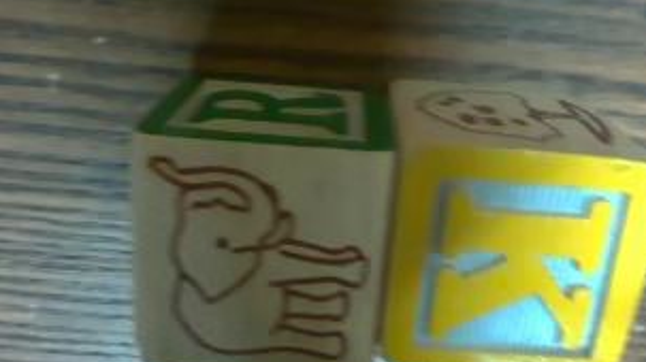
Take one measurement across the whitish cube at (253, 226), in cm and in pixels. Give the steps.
Physical size ≈ 2.8 cm
Endpoints: (133, 219), (384, 234)
Size in pixels = √((384 - 133)² + (234 - 219)²) = 251 px
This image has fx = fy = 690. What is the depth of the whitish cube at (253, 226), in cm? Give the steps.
Depth = focal length × physical size / size in pixels = 690 × 2.8 / 251 = 7.7 cm
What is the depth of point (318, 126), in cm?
8.3
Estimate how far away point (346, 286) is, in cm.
8.1
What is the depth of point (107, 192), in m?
0.109
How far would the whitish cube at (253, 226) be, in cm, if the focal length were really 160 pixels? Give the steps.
Depth = focal length × physical size / size in pixels = 160 × 2.8 / 251 = 1.8 cm
